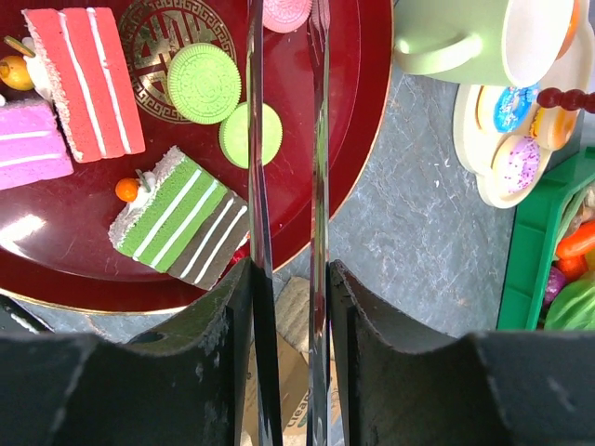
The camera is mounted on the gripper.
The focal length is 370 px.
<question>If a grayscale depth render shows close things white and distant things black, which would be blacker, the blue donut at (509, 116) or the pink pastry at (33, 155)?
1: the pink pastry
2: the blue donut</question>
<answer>2</answer>
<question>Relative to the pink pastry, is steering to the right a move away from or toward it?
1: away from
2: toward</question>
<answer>1</answer>
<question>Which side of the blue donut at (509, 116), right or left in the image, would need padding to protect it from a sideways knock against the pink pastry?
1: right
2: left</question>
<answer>2</answer>
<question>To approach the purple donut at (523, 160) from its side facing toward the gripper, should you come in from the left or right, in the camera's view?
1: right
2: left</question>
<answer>2</answer>
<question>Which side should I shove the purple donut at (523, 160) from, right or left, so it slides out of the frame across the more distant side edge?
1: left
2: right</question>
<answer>2</answer>
